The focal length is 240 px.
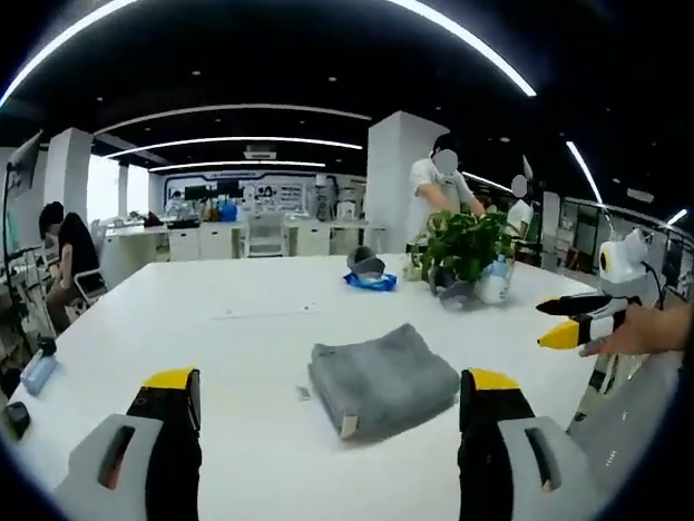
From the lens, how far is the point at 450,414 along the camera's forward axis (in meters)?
0.255

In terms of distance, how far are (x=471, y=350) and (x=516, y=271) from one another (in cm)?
105.2

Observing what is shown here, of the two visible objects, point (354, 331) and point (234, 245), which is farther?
point (234, 245)

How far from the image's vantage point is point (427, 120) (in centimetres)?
326.5

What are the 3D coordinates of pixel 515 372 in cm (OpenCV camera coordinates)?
(32.1, 20.9, 32.5)

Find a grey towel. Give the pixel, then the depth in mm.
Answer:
[383,379], 297 mm

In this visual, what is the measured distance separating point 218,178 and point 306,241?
4.193 meters

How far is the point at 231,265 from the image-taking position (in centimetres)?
94.5

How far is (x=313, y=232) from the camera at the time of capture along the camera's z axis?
9.468 feet

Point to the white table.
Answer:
[213,351]

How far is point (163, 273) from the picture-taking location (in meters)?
0.758

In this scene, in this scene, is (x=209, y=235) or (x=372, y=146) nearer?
(x=209, y=235)

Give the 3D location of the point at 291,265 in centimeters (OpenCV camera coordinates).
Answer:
(-24.1, 2.1, 100.5)

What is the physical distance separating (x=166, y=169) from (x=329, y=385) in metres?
7.210

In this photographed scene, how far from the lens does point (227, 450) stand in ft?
0.586

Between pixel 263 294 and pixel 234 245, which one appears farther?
pixel 234 245

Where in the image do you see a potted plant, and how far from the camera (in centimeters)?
(468,248), 66.8 centimeters

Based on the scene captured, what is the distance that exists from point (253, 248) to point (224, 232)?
40.9 centimetres

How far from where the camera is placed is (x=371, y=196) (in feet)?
13.084

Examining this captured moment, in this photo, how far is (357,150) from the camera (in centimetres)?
556.7
